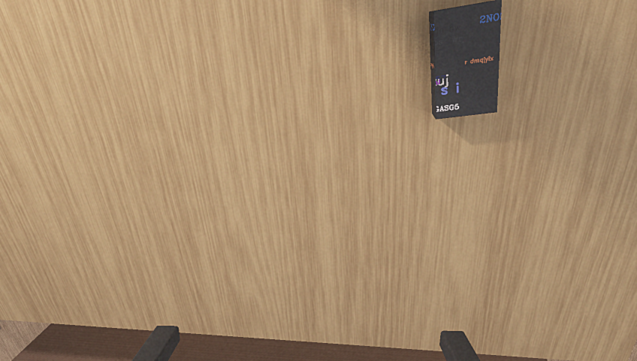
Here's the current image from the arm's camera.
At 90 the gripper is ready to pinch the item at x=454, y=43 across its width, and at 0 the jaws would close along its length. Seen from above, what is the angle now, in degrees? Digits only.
81
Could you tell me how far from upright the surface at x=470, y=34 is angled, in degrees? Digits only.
90
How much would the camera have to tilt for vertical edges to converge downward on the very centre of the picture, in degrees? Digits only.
26
